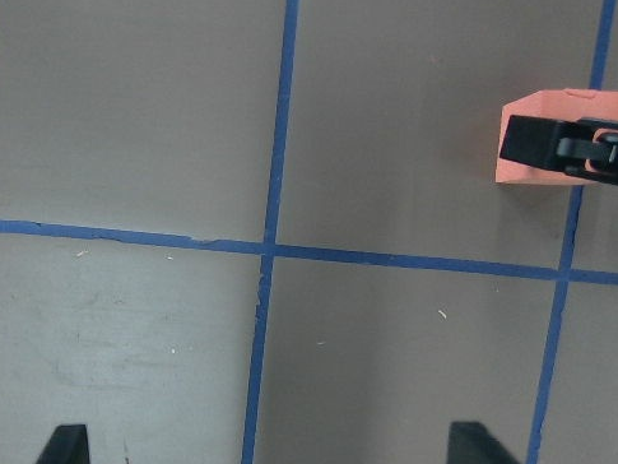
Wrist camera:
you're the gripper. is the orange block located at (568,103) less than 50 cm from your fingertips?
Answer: yes
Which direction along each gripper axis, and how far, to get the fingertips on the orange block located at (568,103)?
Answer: 21.8 cm right, 11.2 cm up, 28.2 cm forward
